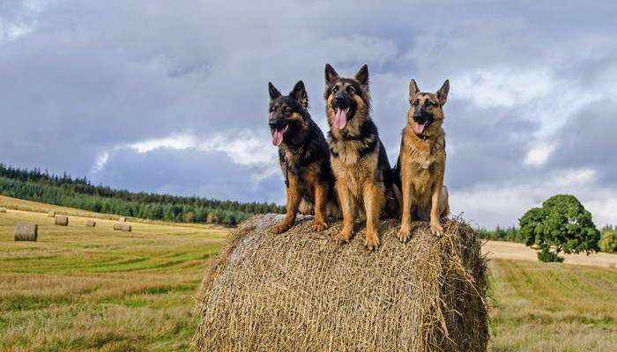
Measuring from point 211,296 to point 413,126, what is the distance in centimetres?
289

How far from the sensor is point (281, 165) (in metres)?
5.70

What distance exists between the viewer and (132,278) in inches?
623

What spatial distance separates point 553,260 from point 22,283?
39.4 meters

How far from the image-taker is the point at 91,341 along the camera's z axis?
22.3 feet

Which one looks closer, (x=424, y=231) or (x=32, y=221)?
(x=424, y=231)

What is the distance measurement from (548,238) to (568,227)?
5.86ft

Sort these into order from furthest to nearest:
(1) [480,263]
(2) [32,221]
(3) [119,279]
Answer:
1. (2) [32,221]
2. (3) [119,279]
3. (1) [480,263]

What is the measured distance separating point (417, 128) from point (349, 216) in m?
1.10

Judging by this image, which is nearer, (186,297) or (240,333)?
(240,333)

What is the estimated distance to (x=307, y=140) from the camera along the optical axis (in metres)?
5.36

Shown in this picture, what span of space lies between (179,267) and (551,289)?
50.2 ft

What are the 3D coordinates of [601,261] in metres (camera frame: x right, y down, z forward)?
(25.13, 7.37, 43.88)

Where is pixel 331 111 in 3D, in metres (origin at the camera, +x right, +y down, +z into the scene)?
(0.23, -0.63, 4.96)

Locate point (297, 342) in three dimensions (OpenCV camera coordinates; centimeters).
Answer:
(-11, 165, 506)

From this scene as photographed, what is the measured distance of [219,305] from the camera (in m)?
5.52

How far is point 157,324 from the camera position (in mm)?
8094

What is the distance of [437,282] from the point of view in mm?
4801

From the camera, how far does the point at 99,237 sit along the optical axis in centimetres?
3189

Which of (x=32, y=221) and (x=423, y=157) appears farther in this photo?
(x=32, y=221)

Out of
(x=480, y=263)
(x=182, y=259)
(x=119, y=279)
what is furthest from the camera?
(x=182, y=259)

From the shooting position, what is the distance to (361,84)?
5059mm

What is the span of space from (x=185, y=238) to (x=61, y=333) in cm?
3226
